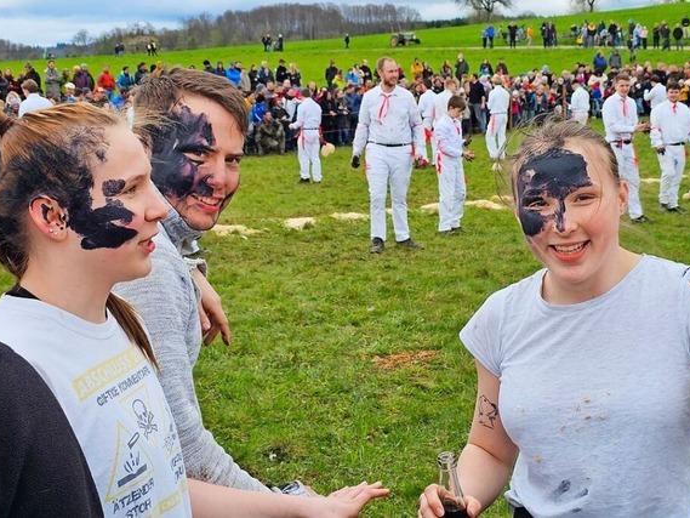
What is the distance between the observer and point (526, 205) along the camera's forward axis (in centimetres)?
240

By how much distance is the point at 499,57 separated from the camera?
168 feet

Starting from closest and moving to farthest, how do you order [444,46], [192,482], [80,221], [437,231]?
1. [80,221]
2. [192,482]
3. [437,231]
4. [444,46]

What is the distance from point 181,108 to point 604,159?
4.32ft

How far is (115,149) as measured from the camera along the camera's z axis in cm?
193

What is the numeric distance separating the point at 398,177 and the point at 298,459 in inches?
243

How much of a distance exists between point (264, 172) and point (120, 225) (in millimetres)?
17652

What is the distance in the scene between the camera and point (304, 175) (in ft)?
59.2

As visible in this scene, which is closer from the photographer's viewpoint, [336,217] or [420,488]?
[420,488]

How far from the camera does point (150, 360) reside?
208cm

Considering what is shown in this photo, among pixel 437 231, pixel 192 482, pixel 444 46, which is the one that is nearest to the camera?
pixel 192 482

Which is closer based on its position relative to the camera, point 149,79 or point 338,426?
point 149,79

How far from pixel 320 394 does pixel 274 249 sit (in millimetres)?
5231

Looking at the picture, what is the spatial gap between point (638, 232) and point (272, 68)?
165 feet

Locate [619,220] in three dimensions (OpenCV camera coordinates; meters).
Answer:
(0.79, -0.11, 2.32)

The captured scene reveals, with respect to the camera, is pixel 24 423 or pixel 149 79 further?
pixel 149 79

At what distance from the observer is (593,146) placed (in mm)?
2437

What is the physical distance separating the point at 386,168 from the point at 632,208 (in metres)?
4.35

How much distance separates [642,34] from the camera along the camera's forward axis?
48.4 m

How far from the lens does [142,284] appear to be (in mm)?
2169

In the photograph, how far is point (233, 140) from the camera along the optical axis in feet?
8.65

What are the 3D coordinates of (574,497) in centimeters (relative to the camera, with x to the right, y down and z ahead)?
(62, 65, 218)

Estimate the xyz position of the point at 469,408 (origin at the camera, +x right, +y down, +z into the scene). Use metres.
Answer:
(0.90, 1.07, 5.77)
